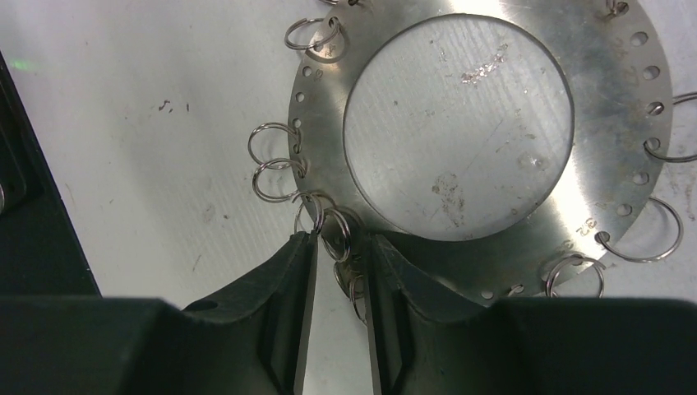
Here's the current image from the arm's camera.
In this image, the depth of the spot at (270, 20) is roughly 16 centimetres.
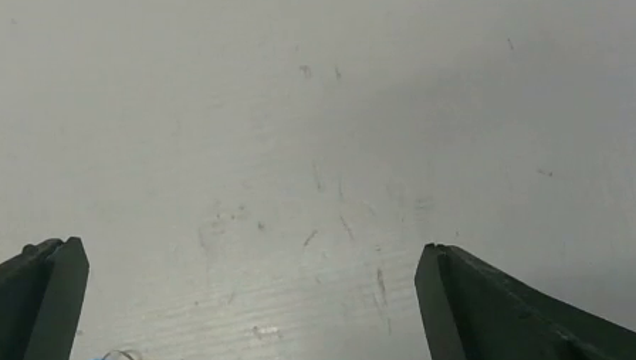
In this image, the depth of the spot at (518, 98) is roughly 29 centimetres.
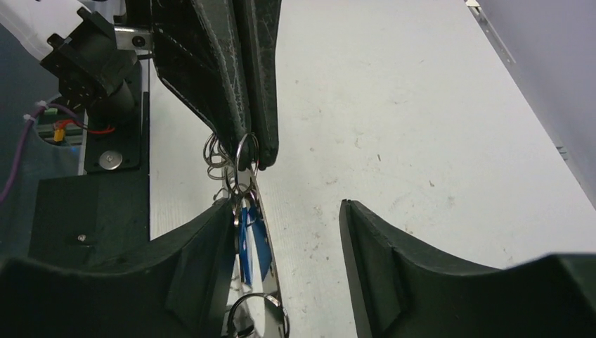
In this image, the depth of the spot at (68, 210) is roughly 38 centimetres.
